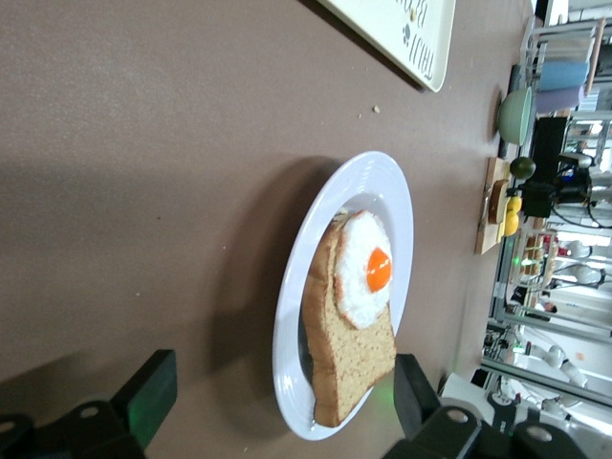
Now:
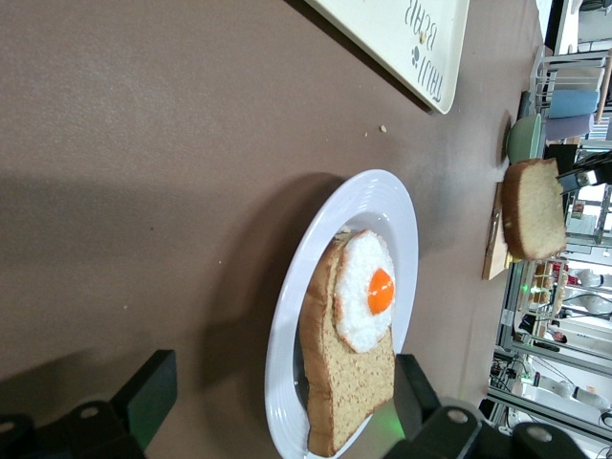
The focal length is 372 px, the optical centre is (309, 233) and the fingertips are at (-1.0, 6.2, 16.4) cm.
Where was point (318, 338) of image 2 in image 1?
[321, 317]
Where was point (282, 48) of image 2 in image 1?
[276, 33]
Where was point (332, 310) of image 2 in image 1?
[333, 289]
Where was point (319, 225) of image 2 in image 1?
[319, 208]
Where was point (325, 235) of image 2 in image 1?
[324, 218]
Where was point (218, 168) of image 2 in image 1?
[219, 156]
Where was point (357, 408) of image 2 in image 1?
[359, 381]
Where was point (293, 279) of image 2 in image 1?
[295, 262]
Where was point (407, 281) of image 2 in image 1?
[404, 259]
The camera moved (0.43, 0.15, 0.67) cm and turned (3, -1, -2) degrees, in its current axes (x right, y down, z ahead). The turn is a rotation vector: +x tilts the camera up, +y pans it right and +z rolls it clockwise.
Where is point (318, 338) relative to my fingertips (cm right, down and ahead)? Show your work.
Match in image 1: (321, 317)
Lens distortion: small
With the camera's turn undone = (321, 317) rotated by (-3, 1, 2) degrees = (324, 338)
Shift in x = 324 - 318 = 6 px, too small to triangulate
Depth by eye: about 24.2 cm
Right of the camera = (x - centre x) * depth / focal length = (318 - 309) * 24.2 / 372 = 0.6 cm
Down from the camera = (y - centre y) * depth / focal length = (338 - 233) * 24.2 / 372 = 6.8 cm
Offset = (right, down, depth) - fingertips = (0.6, 6.8, 24.2) - (-1.0, 6.2, 16.4) = (1.6, 0.6, 7.8) cm
If I closed now, would that point be between the fingertips? no
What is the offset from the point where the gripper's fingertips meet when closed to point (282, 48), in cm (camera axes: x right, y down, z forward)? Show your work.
Match in image 1: (276, 33)
Lens distortion: small
With the camera's turn undone = (276, 33) rotated by (-3, 1, 2) degrees = (290, 57)
Shift in y = 57 - 48 = 9 px, too small to triangulate
Depth by eye: about 21.5 cm
Right of the camera = (x - centre x) * depth / focal length = (282 - 309) * 21.5 / 372 = -1.6 cm
Down from the camera = (y - centre y) * depth / focal length = (48 - 233) * 21.5 / 372 = -10.7 cm
Offset = (right, down, depth) - fingertips = (-1.6, -10.7, 21.5) - (-1.0, 6.2, 16.4) = (-0.6, -16.9, 5.1) cm
If I closed now, would that point be between the fingertips? no
